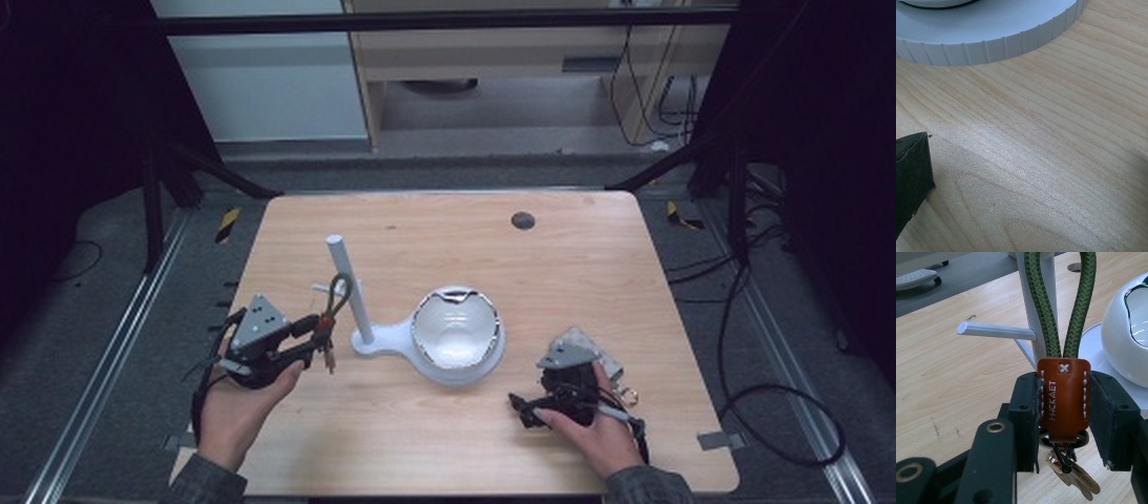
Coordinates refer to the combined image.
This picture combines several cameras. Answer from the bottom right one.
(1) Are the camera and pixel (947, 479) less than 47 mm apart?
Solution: No
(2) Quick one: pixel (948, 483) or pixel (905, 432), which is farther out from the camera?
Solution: Pixel (905, 432), by depth.
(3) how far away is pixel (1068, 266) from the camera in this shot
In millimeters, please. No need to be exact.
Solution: I'd estimate 505 mm.
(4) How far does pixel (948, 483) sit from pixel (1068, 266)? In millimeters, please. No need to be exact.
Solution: The distance is about 535 mm.
